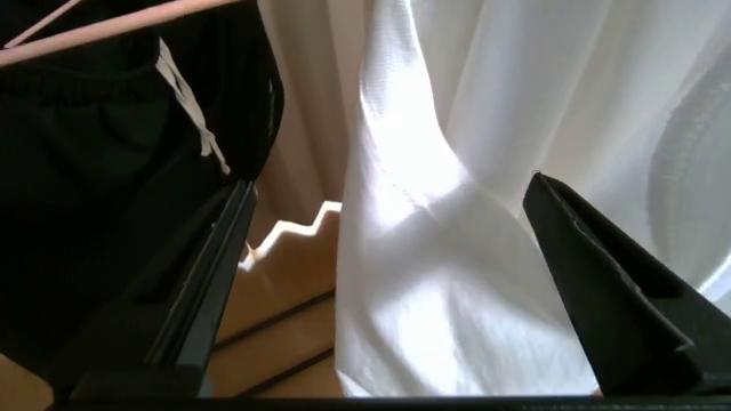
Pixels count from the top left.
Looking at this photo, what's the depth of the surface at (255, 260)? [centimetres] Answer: Around 124.4 cm.
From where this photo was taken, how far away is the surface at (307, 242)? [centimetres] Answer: Around 127.1 cm.
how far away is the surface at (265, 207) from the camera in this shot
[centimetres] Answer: Around 117.3 cm.
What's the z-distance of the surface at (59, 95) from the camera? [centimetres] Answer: Around 28.6 cm.
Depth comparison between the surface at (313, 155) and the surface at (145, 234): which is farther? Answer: The surface at (313, 155).
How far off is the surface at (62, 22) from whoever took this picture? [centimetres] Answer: Around 32.3 cm.
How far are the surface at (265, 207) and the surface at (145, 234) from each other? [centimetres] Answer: Around 75.8 cm.
